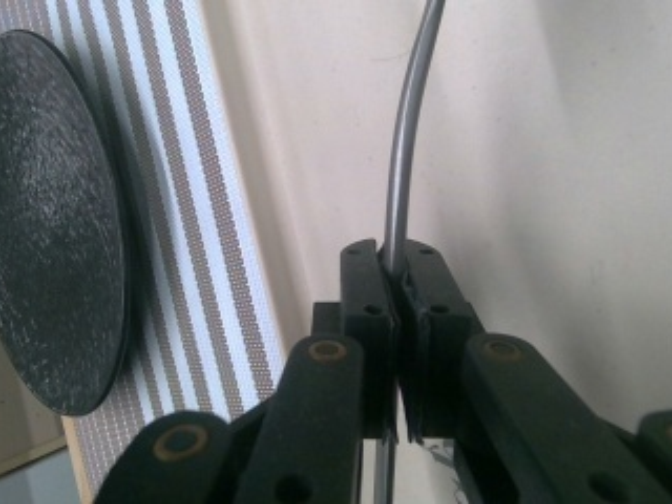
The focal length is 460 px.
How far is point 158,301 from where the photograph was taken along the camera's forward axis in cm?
22.1

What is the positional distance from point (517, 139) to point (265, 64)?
0.294 ft

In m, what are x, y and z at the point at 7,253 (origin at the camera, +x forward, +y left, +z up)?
(0.302, 0.218, -0.001)

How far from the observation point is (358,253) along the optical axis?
0.096 m

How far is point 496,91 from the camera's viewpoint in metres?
0.110

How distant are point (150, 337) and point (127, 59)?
0.438 ft

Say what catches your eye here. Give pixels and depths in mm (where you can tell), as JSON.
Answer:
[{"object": "handle", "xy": [397, 190]}, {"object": "plate", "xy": [40, 221], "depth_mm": 275}]

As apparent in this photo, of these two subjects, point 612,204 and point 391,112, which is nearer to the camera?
point 612,204

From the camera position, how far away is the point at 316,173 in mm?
148

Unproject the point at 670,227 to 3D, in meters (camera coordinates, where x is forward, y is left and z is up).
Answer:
(0.093, -0.069, 0.005)

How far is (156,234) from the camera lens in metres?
0.214

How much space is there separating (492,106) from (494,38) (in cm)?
1.6

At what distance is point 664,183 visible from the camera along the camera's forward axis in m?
0.092

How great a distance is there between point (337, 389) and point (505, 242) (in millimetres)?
71

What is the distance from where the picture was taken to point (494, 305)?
0.118m

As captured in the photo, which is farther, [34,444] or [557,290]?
[34,444]

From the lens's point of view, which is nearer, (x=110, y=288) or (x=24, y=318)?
(x=110, y=288)

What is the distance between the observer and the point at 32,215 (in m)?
0.282
